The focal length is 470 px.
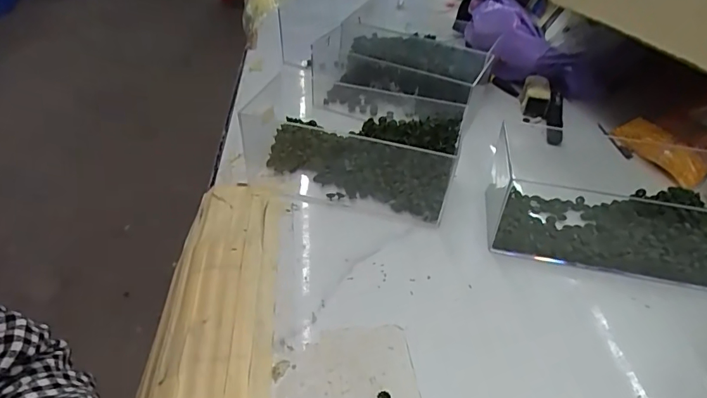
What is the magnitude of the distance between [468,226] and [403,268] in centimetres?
7.5

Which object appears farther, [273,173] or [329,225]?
[273,173]

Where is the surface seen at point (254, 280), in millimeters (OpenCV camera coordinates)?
(-69, 57, 329)

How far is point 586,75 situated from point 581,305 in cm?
36.3

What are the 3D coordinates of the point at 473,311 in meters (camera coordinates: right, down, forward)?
(0.083, 0.077, 0.325)

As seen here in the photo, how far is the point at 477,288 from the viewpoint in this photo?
1.125 feet

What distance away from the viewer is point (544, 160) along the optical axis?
1.615 feet

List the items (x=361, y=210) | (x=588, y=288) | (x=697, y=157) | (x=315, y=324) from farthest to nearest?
1. (x=697, y=157)
2. (x=361, y=210)
3. (x=588, y=288)
4. (x=315, y=324)

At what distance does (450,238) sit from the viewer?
0.380 metres

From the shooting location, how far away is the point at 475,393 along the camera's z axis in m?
0.280

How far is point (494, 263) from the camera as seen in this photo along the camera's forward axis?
1.178 ft

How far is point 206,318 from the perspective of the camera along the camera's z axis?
11.77 inches

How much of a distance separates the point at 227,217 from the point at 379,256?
0.415 ft

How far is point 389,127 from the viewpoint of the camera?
1.379ft

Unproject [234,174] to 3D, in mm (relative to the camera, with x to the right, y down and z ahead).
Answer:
(-107, -22, 423)

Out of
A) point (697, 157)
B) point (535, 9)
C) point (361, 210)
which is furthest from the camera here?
point (535, 9)

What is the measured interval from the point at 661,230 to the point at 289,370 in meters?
0.300

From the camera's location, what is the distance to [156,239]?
5.167 feet

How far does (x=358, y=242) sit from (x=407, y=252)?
0.129ft

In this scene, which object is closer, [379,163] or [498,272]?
[498,272]

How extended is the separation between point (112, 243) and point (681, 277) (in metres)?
1.595

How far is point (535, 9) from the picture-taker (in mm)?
593
